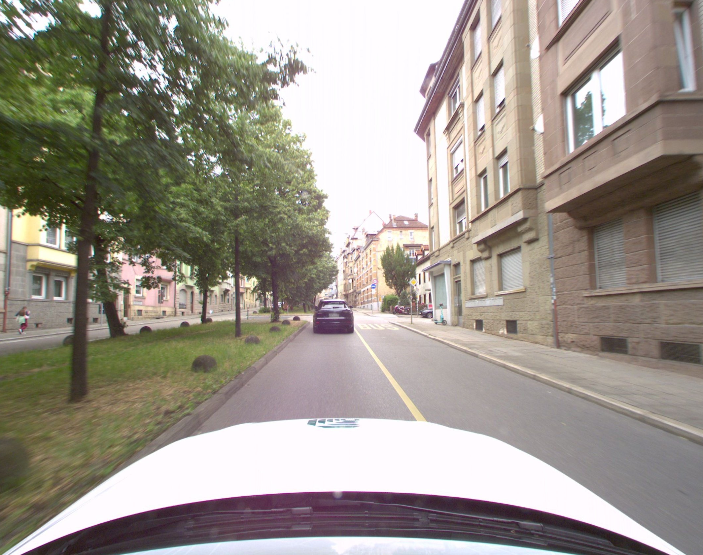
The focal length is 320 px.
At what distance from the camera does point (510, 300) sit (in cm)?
1244

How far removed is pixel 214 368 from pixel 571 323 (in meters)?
9.38

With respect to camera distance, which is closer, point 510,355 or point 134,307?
point 510,355

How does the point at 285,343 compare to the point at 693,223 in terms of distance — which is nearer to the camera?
the point at 693,223

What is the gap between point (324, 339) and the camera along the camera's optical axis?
12.6 metres

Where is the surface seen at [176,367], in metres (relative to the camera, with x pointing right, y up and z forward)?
(-3.52, -1.78, 6.08)

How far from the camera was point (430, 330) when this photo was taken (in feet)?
51.6

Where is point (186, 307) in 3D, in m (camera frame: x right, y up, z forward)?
(-20.69, -3.72, 38.27)

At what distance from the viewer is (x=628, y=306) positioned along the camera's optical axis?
757cm

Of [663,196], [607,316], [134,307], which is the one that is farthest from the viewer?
[134,307]

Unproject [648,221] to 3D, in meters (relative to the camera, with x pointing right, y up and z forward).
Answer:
(6.19, 1.13, 7.29)

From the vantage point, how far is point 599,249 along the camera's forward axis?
28.5ft

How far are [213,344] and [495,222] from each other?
424 inches

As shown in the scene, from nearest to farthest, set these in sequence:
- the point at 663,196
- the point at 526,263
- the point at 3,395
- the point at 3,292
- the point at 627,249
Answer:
the point at 3,395 → the point at 663,196 → the point at 627,249 → the point at 526,263 → the point at 3,292

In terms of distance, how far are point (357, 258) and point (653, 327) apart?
63568 millimetres

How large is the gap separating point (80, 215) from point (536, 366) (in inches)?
346

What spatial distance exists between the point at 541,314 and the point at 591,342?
2.10 metres

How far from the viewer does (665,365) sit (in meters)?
6.72

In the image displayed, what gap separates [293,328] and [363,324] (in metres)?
6.63

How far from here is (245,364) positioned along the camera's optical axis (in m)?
6.55

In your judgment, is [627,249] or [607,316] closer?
[627,249]

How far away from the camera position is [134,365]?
606cm

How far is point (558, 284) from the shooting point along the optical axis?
9.83m
